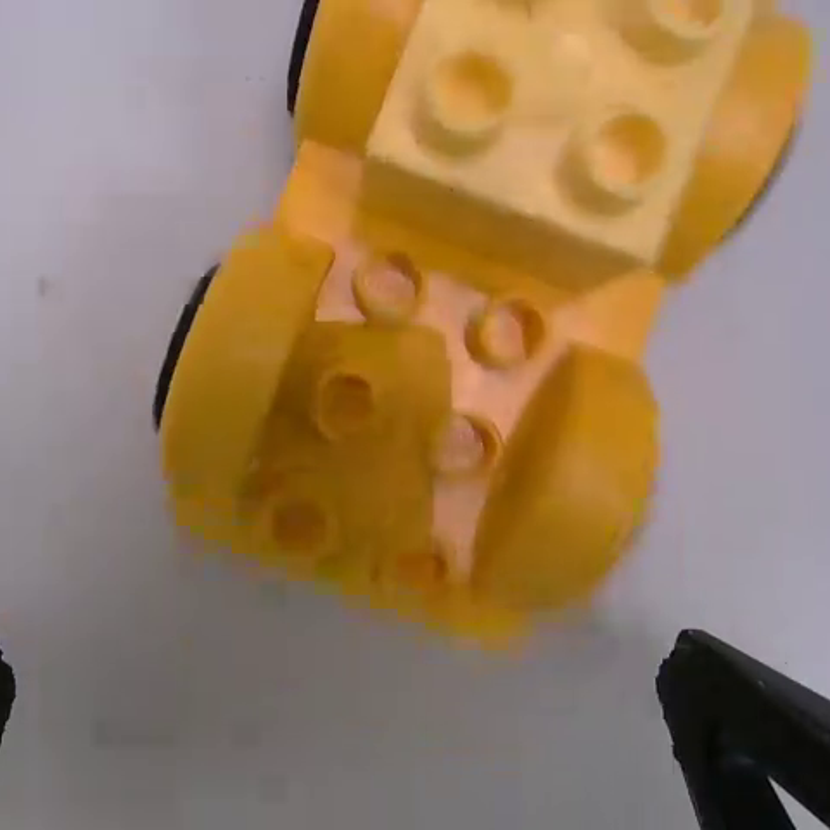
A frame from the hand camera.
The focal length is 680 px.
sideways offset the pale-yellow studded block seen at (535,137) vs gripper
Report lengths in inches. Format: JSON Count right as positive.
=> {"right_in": 0.8}
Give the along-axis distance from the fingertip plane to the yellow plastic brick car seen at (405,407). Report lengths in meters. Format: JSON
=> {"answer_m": 0.006}
